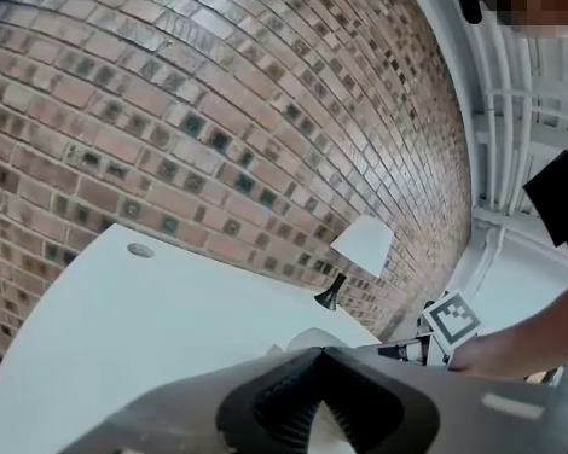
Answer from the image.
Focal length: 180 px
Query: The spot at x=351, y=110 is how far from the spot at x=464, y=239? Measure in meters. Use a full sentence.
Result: The distance separating the spot at x=464, y=239 and the spot at x=351, y=110 is roughly 2.310 metres.
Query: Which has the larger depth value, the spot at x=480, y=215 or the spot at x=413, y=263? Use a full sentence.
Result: Of the spot at x=480, y=215 and the spot at x=413, y=263, the more remote from the camera is the spot at x=480, y=215.
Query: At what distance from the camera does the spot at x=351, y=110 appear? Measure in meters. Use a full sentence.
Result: Measured from the camera, the spot at x=351, y=110 is 0.554 metres away.
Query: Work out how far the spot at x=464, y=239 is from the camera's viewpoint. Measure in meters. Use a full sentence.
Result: In this image, the depth of the spot at x=464, y=239 is roughly 1.605 metres.
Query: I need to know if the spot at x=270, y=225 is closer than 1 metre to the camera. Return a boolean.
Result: True
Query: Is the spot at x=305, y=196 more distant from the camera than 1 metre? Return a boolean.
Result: False
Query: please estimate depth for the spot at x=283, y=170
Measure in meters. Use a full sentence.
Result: The camera's distance to the spot at x=283, y=170 comes out to 0.529 metres.
